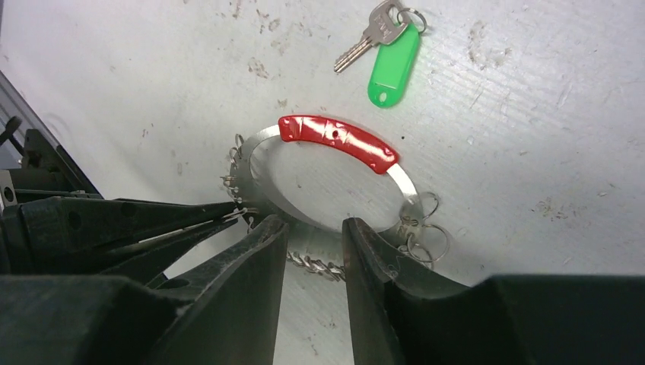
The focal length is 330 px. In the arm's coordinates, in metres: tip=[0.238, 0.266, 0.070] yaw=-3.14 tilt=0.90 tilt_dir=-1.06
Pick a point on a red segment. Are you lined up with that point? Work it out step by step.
Red segment: pixel (309, 128)
Where the gripper would land, going straight down: (371, 199)
Offset right in the image ≈ -0.042 m
Offset up in the image ≈ 0.044 m
Image right, in the arm's axes = (cos(yaw), sin(yaw)) = (cos(-3.14), sin(-3.14)) = (-1.000, -0.002)
Image up, in the arm's axes = (-sin(yaw), cos(yaw)) = (0.002, -1.000)
Move = offset right * image right + offset up * image up = -0.042 * (-1.000, -0.002) + 0.044 * (0.002, -1.000) = (0.042, -0.044) m
Goal = tip + move = (0.238, 0.266) + (0.042, -0.044) = (0.280, 0.222) m
Length of the move = sqrt(0.042^2 + (-0.044)^2) = 0.061 m
Lined up (within 0.02 m)? 0.061 >= 0.02, so no
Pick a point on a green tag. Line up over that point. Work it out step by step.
Green tag: pixel (395, 58)
Where the gripper would land, going straight down: (371, 199)
Offset right in the image ≈ 0.013 m
Offset up in the image ≈ 0.083 m
Image right, in the arm's axes = (cos(yaw), sin(yaw)) = (cos(-3.14), sin(-3.14)) = (-1.000, -0.002)
Image up, in the arm's axes = (-sin(yaw), cos(yaw)) = (0.002, -1.000)
Move = offset right * image right + offset up * image up = 0.013 * (-1.000, -0.002) + 0.083 * (0.002, -1.000) = (-0.013, -0.083) m
Goal = tip + move = (0.238, 0.266) + (-0.013, -0.083) = (0.225, 0.183) m
Length of the move = sqrt((-0.013)^2 + (-0.083)^2) = 0.084 m
Lined up before moving (within 0.02 m)? 0.084 >= 0.02, so no
